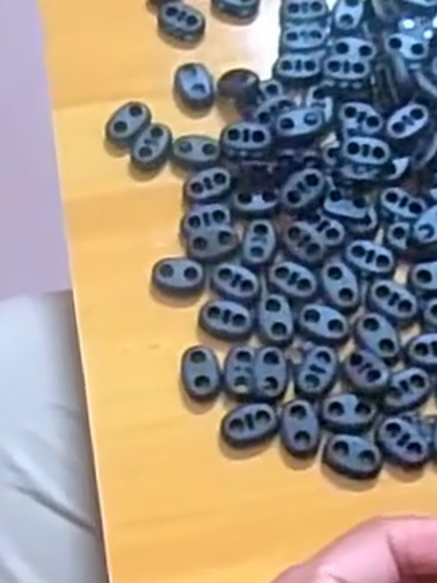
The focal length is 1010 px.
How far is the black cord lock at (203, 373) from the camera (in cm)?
39.2
